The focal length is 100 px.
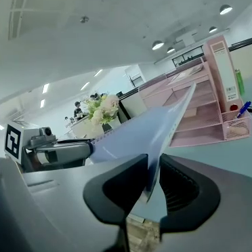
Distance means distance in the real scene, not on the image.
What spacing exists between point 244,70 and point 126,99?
3.648ft

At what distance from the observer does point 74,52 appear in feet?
7.835

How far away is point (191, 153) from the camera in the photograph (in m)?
0.314

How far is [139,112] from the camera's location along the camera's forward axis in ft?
3.563

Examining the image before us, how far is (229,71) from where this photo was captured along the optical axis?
16.5 centimetres

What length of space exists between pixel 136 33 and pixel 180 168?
191.48 inches

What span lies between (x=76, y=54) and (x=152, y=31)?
351.0cm

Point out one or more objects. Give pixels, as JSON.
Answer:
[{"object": "notebook", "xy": [134, 128]}]

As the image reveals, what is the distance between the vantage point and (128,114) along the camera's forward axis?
117.7 cm

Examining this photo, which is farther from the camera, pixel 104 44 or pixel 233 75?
pixel 104 44

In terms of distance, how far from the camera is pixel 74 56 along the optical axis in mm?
2447

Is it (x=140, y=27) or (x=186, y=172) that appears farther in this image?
(x=140, y=27)

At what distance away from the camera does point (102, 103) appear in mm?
456

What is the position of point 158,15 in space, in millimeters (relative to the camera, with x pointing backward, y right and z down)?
(-2425, 949, -4281)

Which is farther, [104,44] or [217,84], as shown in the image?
[104,44]

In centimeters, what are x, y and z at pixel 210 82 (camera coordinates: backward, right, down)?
(-18.9, 21.6, -10.9)

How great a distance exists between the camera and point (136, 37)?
336.3cm

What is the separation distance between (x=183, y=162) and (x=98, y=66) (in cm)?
379.7
